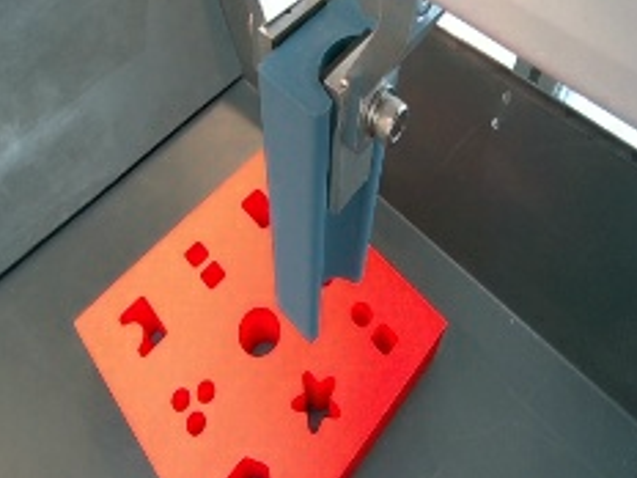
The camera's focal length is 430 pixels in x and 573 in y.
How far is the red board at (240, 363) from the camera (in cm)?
33.3
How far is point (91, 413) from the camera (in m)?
0.384
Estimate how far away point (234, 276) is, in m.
0.384
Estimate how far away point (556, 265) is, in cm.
35.5
